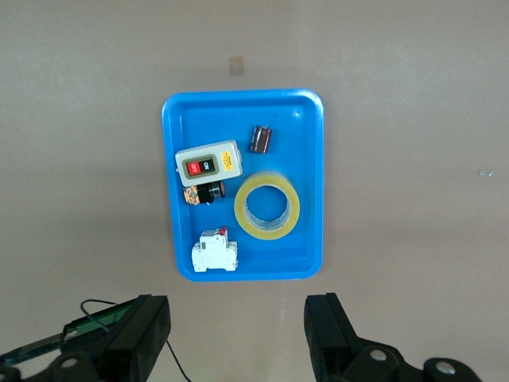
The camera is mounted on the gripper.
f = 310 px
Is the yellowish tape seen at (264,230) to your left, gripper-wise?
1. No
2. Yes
1. No

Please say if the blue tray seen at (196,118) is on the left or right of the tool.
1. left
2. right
1. left

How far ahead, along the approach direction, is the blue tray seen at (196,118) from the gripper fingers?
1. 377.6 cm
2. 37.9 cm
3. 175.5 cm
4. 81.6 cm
2. 37.9 cm

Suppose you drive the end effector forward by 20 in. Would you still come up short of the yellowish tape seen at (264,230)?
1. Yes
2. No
2. No

